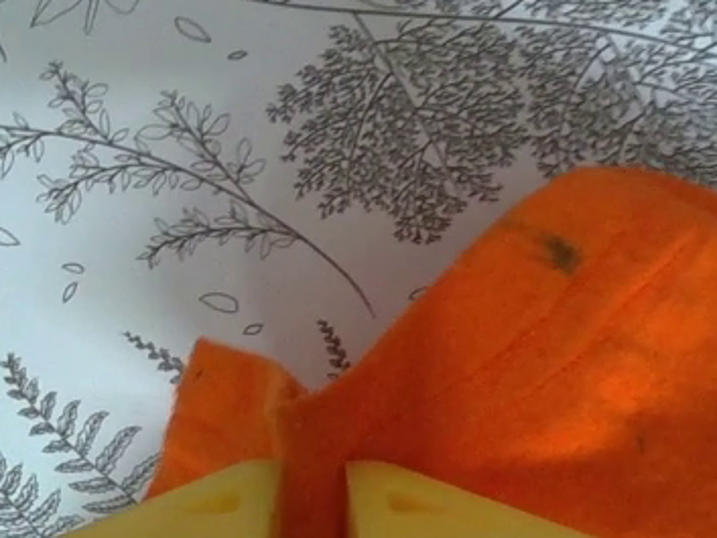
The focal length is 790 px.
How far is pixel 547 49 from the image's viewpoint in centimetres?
16.5

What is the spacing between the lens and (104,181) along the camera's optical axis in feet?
0.56

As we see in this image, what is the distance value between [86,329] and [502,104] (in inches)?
4.08

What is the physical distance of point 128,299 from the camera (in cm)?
17.4

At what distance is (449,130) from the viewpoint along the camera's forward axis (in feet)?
0.55

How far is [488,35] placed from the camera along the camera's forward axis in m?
0.16

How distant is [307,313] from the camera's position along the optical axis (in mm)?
173

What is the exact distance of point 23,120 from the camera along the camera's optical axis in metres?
0.17

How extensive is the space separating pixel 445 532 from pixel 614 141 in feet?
0.38

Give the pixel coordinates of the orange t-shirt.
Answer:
[659, 368]

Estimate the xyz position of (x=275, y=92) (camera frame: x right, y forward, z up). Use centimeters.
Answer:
(-1.8, 16.7, 3.8)

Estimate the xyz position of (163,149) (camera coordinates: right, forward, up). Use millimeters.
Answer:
(-43, 169, 26)

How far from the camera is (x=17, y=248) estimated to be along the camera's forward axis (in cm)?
17.3

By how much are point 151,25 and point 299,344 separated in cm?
7.7

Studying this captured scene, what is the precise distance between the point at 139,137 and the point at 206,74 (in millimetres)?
20
